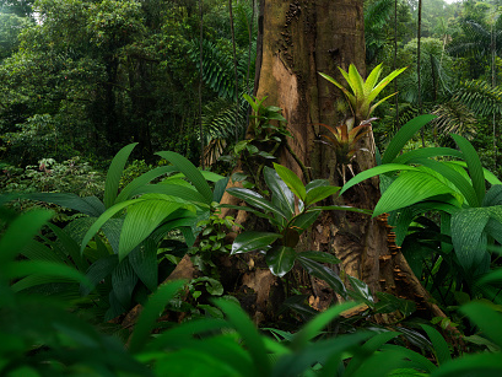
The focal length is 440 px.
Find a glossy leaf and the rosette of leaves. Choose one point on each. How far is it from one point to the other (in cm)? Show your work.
Glossy leaf: pixel (410, 190), depth ≈ 262.5 cm
Rosette of leaves: pixel (468, 202), depth ≈ 278.2 cm
Offset in the image plane ≈ 41.2 cm
Depth offset = 278.2 - 262.5 = 15.7 cm
Distance = sqrt(offset in the image plane^2 + depth offset^2) = sqrt(41.2^2 + 15.7^2) = 44.1 cm
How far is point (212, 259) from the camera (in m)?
2.753
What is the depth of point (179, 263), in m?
2.732
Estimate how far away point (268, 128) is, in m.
3.005
